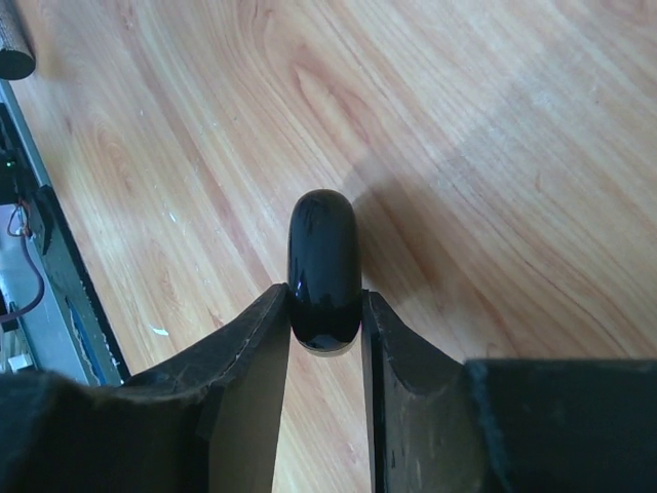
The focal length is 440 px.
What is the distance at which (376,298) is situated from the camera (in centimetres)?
13.0

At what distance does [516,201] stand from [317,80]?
0.09 m

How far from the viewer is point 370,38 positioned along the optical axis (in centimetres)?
14.6

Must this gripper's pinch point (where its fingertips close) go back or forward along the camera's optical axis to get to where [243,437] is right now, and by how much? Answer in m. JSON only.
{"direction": "back", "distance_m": 0.065}

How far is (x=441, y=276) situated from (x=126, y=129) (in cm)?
25.6

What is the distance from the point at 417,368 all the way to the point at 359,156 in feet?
0.32

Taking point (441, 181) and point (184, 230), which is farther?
point (184, 230)

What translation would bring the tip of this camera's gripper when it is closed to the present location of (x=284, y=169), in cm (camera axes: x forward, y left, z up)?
(4.3, 1.8, 5.0)

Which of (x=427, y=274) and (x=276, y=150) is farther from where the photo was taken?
(x=276, y=150)

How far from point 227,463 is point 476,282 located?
3.65 inches

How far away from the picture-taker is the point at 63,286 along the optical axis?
53.6 cm

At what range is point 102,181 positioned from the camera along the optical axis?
0.37 m

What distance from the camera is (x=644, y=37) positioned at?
3.68 inches

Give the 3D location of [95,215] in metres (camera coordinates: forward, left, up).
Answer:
(0.397, 0.207, 0.028)

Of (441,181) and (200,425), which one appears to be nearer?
(200,425)

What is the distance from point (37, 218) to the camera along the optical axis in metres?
0.53

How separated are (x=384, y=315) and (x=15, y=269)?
2.787 ft

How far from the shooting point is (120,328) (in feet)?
1.36

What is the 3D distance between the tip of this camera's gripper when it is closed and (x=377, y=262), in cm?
2.7

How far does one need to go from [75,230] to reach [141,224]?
17.9cm

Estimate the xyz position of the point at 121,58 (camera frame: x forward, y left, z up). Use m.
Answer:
(0.289, 0.135, 0.123)

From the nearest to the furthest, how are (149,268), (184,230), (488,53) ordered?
(488,53) < (184,230) < (149,268)

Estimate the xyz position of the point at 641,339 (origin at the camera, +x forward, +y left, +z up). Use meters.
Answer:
(0.106, -0.078, -0.023)

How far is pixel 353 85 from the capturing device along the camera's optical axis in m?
0.15

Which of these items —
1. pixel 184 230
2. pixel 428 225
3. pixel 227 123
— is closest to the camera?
pixel 428 225

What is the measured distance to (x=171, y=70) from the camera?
0.24 metres

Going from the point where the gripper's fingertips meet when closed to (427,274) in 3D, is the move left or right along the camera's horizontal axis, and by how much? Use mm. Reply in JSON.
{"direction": "right", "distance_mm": 35}
